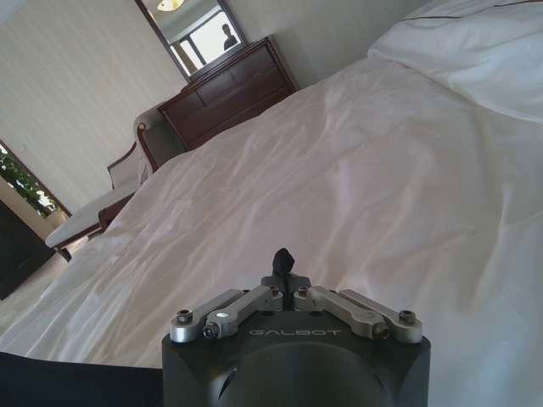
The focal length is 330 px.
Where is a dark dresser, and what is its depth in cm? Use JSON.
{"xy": [251, 80], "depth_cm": 276.5}
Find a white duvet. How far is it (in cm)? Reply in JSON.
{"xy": [399, 188], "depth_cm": 43.0}
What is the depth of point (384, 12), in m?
2.838
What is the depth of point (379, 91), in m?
0.732
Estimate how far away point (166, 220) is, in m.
0.830
